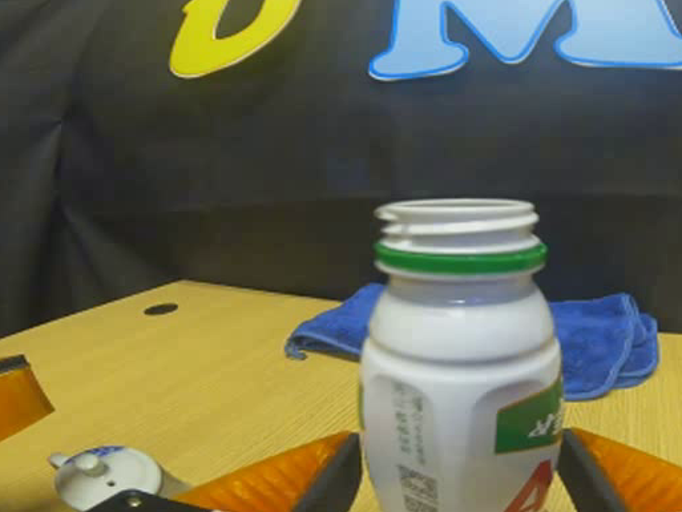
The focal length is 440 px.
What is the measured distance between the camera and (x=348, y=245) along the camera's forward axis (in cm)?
54.8

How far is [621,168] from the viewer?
0.355 metres

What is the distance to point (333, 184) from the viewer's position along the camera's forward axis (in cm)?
54.1

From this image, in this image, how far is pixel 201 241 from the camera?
69.9 cm

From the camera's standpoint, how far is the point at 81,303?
30.57 inches

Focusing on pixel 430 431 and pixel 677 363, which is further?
pixel 677 363

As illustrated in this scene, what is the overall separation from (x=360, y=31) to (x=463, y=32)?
0.130m

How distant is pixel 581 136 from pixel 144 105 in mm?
688

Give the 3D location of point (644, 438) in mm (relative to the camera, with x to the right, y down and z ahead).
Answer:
(175, 119, 190)

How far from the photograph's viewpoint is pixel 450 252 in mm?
95

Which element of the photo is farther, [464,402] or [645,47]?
[645,47]

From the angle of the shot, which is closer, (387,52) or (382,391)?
(382,391)

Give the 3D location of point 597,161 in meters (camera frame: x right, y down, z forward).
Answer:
(0.242, -0.115, 0.367)

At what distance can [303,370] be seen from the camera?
353 mm

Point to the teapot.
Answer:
(101, 475)

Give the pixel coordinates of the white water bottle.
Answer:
[461,396]

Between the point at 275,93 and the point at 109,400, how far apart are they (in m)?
0.462

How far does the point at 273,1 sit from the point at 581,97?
45.5 centimetres

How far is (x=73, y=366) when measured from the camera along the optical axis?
426 millimetres
